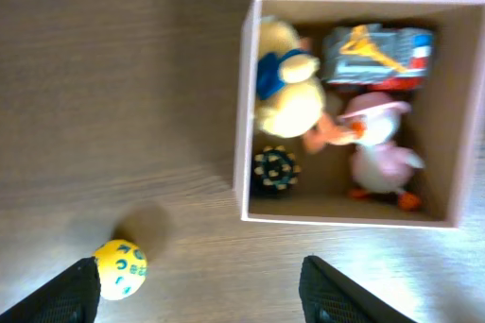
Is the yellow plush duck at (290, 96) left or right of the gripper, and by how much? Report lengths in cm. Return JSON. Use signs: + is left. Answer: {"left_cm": -8.2}
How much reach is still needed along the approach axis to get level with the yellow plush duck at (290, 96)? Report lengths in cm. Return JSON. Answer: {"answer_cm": 21.4}
